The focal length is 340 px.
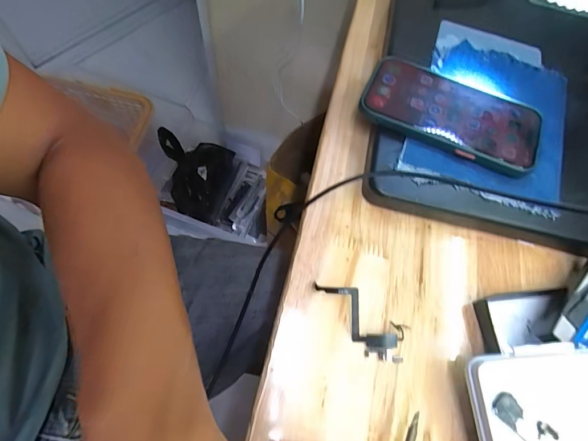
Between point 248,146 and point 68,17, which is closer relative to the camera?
point 248,146

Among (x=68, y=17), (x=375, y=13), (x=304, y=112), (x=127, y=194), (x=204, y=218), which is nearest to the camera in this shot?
(x=127, y=194)

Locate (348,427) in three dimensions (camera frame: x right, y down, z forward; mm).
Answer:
(35, 132, 220)

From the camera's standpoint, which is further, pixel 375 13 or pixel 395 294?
pixel 375 13

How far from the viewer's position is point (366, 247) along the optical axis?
0.271 meters

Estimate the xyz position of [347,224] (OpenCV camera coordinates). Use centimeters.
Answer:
(4.3, 0.3, 27.7)

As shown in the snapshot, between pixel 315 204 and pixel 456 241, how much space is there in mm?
117

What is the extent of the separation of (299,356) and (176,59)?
138.1cm

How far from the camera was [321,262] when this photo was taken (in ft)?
0.868

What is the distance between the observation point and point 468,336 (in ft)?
0.820

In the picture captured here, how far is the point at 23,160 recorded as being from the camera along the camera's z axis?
210mm

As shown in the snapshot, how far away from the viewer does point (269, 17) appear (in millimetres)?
702

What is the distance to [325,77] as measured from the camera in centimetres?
87.9

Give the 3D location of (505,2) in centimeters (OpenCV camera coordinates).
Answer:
(22.6, -23.4, 37.0)

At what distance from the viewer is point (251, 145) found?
3.350 ft

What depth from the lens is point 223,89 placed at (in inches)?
43.79

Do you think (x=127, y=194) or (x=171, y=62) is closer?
(x=127, y=194)

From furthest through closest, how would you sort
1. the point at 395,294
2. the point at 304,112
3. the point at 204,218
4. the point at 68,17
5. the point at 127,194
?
the point at 68,17 → the point at 304,112 → the point at 204,218 → the point at 395,294 → the point at 127,194

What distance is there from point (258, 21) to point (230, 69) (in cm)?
28.6

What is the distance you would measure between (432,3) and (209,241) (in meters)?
0.376

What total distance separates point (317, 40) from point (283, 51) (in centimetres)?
9.2

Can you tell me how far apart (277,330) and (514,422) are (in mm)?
153

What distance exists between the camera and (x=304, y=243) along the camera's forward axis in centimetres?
26.9
